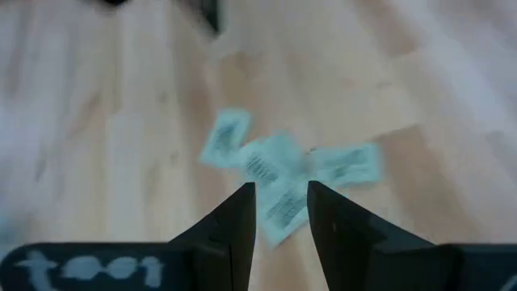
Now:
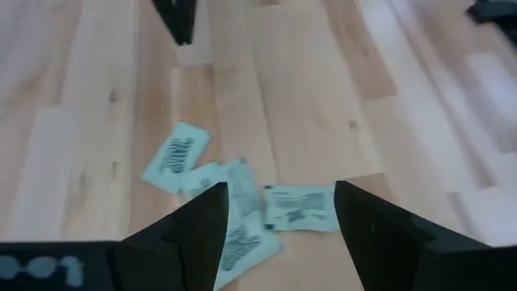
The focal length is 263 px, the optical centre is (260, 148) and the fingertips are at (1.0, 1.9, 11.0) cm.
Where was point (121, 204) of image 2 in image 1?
[187, 185]
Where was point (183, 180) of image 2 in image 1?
[235, 157]
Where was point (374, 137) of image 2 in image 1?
[404, 91]
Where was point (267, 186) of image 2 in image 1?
[311, 149]
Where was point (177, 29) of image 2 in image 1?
[212, 26]
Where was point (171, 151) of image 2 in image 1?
[219, 135]
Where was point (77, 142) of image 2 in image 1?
[142, 141]
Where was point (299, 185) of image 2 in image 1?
[337, 146]
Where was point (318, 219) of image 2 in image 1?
[360, 173]
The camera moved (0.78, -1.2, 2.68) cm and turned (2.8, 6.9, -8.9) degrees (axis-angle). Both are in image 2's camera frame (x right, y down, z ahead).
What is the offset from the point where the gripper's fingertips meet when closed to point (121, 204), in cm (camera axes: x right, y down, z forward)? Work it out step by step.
Same point in image 1: (187, 185)
Lens distortion: small
With the camera's turn undone = (187, 185) rotated by (-2.8, -6.9, 8.9) degrees = (145, 185)
Disparity in x = 145 - 121 = 24 px
Pixels from centre = 145 - 260 = -115 px
Depth = (focal length · move right - pixels from centre · move ahead) / disparity = (263 · 0.78 - (-115) · 2.68) / 24 = (205.14 - (-308.2)) / 24 = 513.34 / 24 = 21.4 cm
Right of the camera = (x - centre x) · depth / focal length = (121 - 260) · 21.4 / 263 = -11.3 cm
Down from the camera = (y - centre y) · depth / focal length = (204 - 148) · 21.4 / 263 = 4.6 cm
Offset = (right, down, depth) - fingertips = (-11.3, 4.6, 21.4) - (1.0, 1.9, 11.0) = (-12.3, 2.7, 10.4) cm
Between the fingers? no
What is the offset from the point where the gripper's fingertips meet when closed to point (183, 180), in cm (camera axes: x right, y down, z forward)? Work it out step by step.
Same point in image 1: (235, 157)
Lens distortion: small
With the camera's turn undone = (235, 157) rotated by (-2.8, -6.9, 8.9) degrees = (200, 164)
Disparity in x = 200 - 183 = 17 px
Pixels from centre = 200 - 260 = -60 px
Depth = (focal length · move right - pixels from centre · move ahead) / disparity = (263 · 0.78 - (-60) · 2.68) / 17 = (205.14 - (-160.8)) / 17 = 365.94 / 17 = 21.5 cm
Right of the camera = (x - centre x) · depth / focal length = (183 - 260) · 21.5 / 263 = -6.3 cm
Down from the camera = (y - centre y) · depth / focal length = (180 - 148) · 21.5 / 263 = 2.6 cm
Offset = (right, down, depth) - fingertips = (-6.3, 2.6, 21.5) - (1.0, 1.9, 11.0) = (-7.3, 0.7, 10.5) cm
Between the fingers? no
